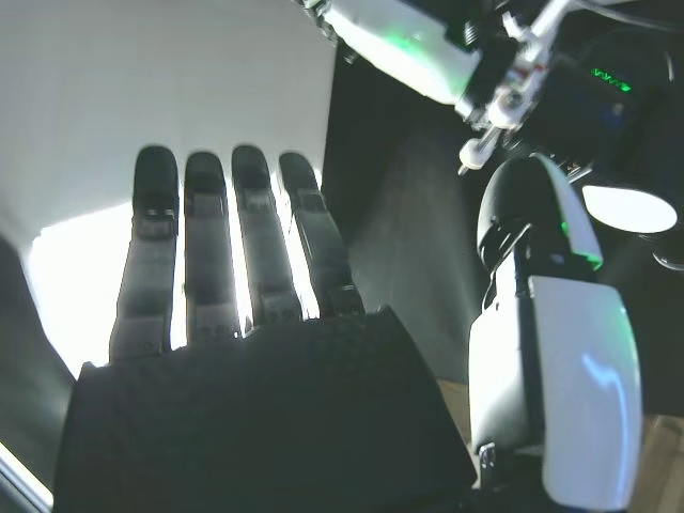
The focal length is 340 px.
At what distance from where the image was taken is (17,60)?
1.316 ft

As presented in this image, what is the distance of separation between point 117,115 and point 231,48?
22.3cm

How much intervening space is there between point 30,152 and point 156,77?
0.688 feet

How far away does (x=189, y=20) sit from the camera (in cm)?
51.0

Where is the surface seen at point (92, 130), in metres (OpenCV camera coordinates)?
(-0.373, -0.215, 0.485)

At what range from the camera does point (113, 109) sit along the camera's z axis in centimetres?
49.3

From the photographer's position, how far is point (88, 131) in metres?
0.482

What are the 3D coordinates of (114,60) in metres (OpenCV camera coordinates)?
(-0.331, -0.311, 0.468)

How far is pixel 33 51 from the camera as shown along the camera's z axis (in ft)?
1.338

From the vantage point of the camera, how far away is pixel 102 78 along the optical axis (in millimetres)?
467

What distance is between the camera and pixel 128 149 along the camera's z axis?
52.8 cm

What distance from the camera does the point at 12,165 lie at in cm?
43.9

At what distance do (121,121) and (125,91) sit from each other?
0.044 meters

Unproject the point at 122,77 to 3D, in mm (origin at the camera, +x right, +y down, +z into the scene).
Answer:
(-328, -293, 482)

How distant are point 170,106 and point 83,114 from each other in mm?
126

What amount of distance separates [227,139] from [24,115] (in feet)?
0.970

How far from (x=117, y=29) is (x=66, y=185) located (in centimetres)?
23.7

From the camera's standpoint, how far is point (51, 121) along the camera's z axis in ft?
1.473
